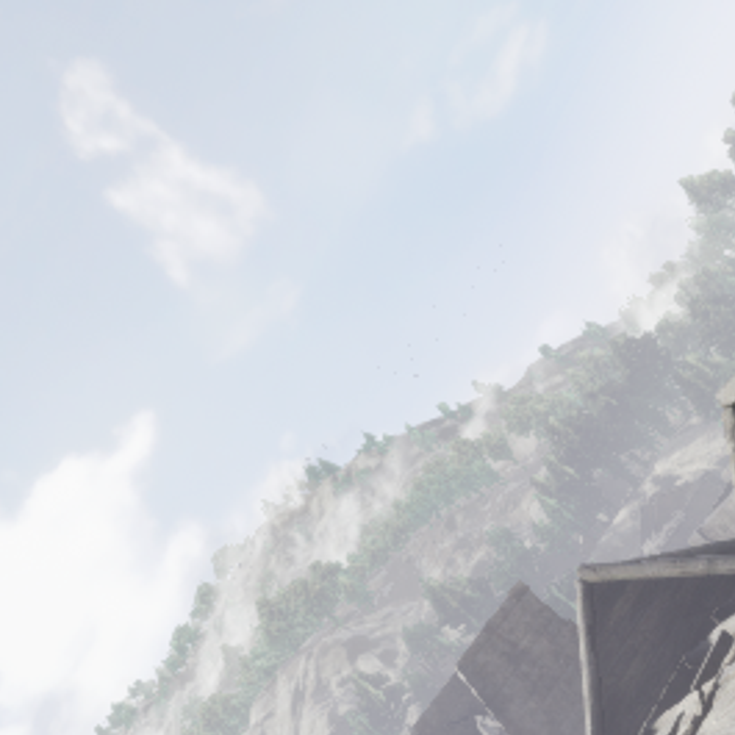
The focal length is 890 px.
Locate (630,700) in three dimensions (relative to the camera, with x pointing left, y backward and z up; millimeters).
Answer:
(-6389, -24447, -8002)

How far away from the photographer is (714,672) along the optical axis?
22319mm

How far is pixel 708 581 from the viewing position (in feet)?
86.5

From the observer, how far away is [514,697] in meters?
33.0

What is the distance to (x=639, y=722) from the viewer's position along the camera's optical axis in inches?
952

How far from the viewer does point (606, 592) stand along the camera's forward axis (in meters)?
25.9

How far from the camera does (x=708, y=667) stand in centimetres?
2236

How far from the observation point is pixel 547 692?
33.3 metres

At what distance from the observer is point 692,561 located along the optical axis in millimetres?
24289

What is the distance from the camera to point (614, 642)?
2518 centimetres
